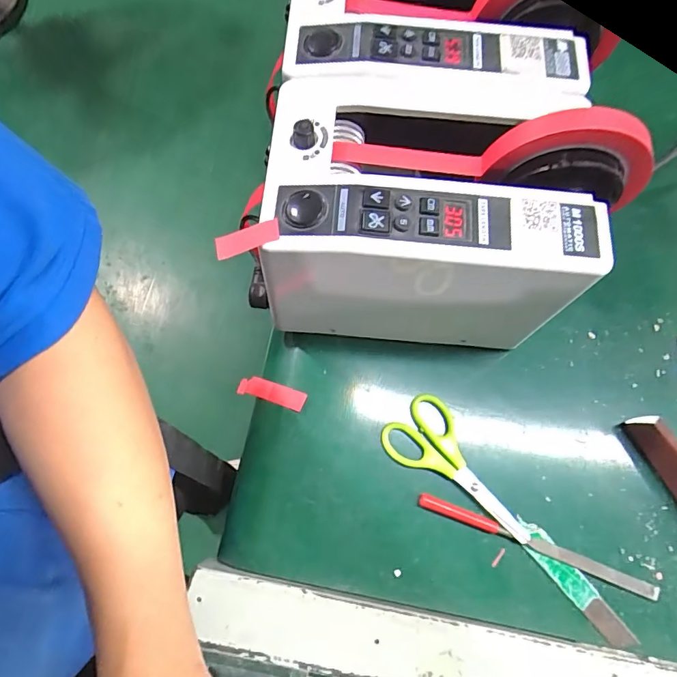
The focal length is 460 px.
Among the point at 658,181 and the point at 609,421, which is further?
the point at 658,181

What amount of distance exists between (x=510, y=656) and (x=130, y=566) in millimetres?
275

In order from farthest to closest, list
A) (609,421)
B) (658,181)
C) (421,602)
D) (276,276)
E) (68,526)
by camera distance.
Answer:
1. (658,181)
2. (609,421)
3. (421,602)
4. (276,276)
5. (68,526)

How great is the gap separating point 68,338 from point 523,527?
33.0 centimetres

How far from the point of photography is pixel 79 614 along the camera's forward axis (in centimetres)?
28.6

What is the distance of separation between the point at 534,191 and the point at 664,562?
298mm

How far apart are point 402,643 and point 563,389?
9.33 inches

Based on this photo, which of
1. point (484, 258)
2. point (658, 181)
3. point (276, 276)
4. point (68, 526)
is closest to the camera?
point (68, 526)

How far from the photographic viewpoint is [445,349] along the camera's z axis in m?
0.398

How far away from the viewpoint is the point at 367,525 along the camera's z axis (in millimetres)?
355

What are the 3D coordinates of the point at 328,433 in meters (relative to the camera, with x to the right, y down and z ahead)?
(-0.008, 0.077, 0.374)

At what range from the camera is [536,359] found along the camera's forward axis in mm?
402

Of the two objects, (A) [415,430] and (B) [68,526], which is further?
(A) [415,430]

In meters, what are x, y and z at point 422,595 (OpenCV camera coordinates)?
(0.062, 0.190, 0.341)

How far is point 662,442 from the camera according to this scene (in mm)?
361

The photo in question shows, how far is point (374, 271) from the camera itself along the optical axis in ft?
0.925

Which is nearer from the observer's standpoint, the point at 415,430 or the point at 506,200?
the point at 506,200

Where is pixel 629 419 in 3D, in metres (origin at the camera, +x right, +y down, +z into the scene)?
(0.242, 0.067, 0.384)

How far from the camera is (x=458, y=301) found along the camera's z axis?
12.41 inches

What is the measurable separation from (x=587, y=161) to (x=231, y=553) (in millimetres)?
365

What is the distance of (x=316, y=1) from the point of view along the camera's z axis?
1.106 feet

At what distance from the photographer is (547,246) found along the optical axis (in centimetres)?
26.8

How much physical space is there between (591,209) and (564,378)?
0.555ft
